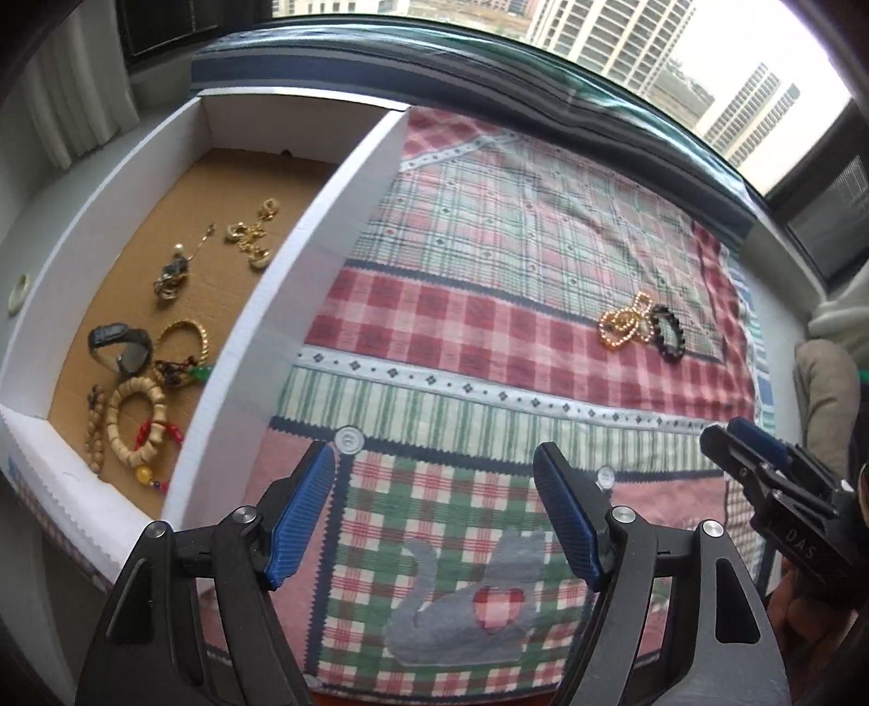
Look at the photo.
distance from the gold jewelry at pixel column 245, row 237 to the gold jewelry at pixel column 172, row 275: 8.9 centimeters
